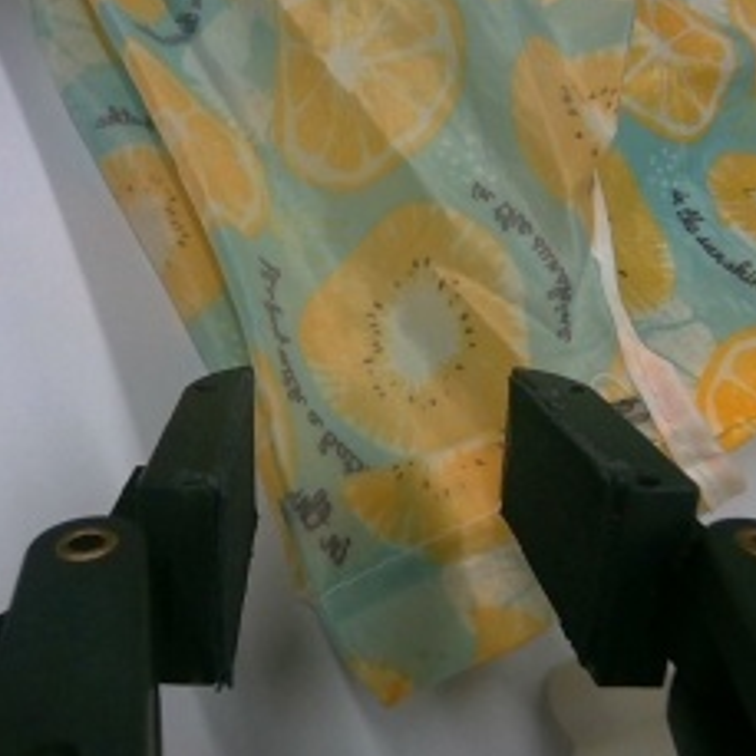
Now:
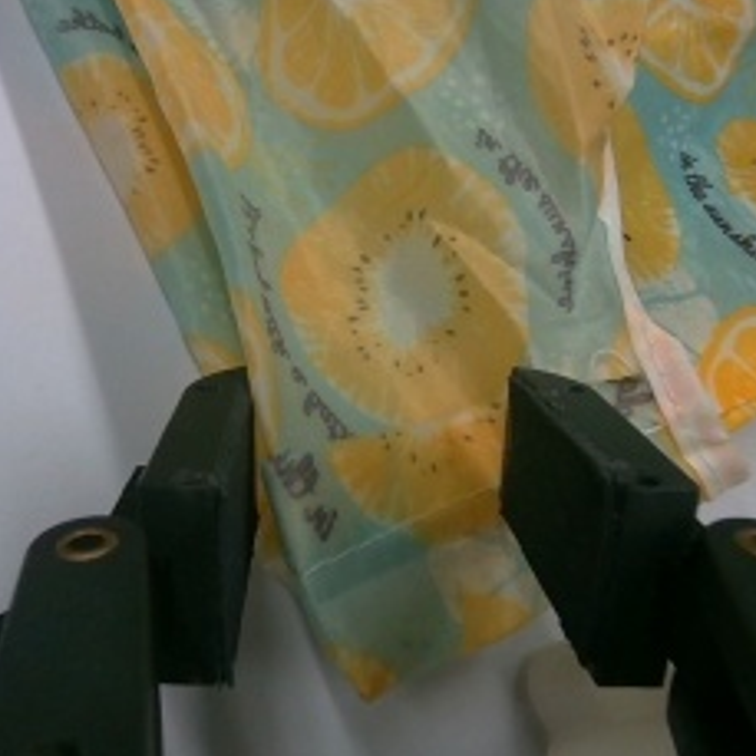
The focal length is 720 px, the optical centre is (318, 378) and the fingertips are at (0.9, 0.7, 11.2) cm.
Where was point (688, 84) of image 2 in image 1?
[674, 126]
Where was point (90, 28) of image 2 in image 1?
[124, 122]
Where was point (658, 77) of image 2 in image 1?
[643, 123]
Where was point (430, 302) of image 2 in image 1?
[439, 340]
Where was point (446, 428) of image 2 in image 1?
[458, 454]
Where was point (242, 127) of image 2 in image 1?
[261, 195]
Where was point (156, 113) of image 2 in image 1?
[183, 193]
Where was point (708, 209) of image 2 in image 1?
[700, 241]
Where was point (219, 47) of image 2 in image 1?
[238, 125]
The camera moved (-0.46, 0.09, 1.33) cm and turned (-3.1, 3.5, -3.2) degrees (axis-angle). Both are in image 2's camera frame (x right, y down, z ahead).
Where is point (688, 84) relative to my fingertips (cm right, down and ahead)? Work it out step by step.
Same point in image 1: (674, 126)
Lens distortion: small
Without the rotation = (674, 126) rotated by (3.1, -3.5, 3.2) degrees = (641, 108)
Shift in x = 641 - 688 = -47 px
Pixels from centre = 641 - 318 = 323 px
Depth = (focal length * move right - pixels from centre * move ahead) / shift = (720 * (-0.46) - 323 * 1.33) / (-47) = (-331.2 - 429.59) / (-47) = -760.79 / (-47) = 16.2 cm
Right of the camera = (x - centre x) * depth / focal length = (688 - 318) * 16.2 / 720 = 8.3 cm
Down from the camera = (y - centre y) * depth / focal length = (84 - 378) * 16.2 / 720 = -6.6 cm
Offset = (right, down, depth) - fingertips = (8.3, -6.6, 16.2) - (0.9, 0.7, 11.2) = (7.4, -7.3, 5.0) cm
If I closed now, would that point be between the fingertips? no
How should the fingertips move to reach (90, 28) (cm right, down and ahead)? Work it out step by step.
Same point in image 1: (124, 122)
Lens distortion: small
Without the rotation = (124, 122) rotated by (3.1, -3.5, 3.2) degrees = (88, 60)
Shift in y = 60 - 28 = 32 px
Pixels from centre = 60 - 378 = -318 px
Depth = (focal length * move down - pixels from centre * move ahead) / shift = (720 * 0.09 - (-318) * 1.33) / 32 = (64.8 - (-422.94)) / 32 = 487.74 / 32 = 15.2 cm
Right of the camera = (x - centre x) * depth / focal length = (90 - 318) * 15.2 / 720 = -4.8 cm
Down from the camera = (y - centre y) * depth / focal length = (28 - 378) * 15.2 / 720 = -7.4 cm
Offset = (right, down, depth) - fingertips = (-4.8, -7.4, 15.2) - (0.9, 0.7, 11.2) = (-5.7, -8.1, 4.0) cm
If I closed now, would that point be between the fingertips? no
